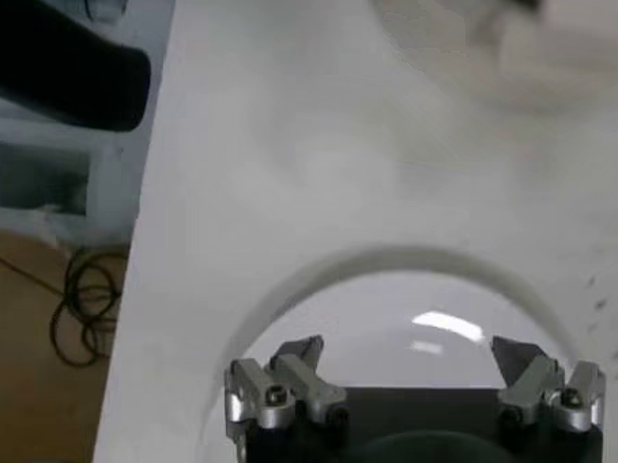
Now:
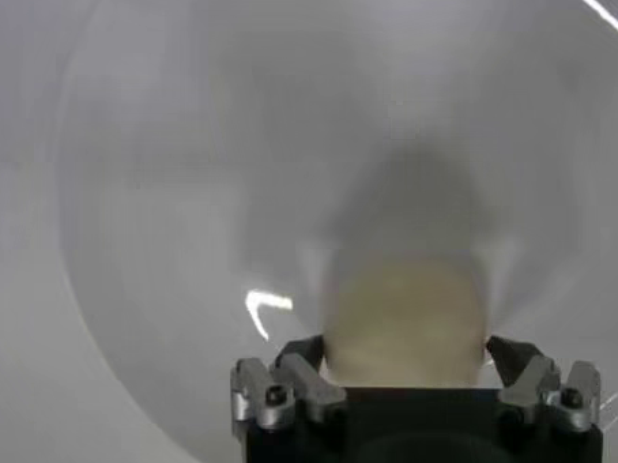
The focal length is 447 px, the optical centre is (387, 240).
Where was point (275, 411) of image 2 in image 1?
on the gripper
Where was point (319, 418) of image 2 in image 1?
on the gripper
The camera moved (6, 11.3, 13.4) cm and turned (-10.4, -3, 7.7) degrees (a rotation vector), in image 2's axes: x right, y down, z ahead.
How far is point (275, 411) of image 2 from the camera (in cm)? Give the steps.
In image 1: it moves with the camera, so can't triangulate
Estimated depth ≈ 14.0 cm
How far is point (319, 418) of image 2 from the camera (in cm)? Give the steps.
In image 1: it moves with the camera, so can't triangulate
Estimated depth ≈ 14.5 cm
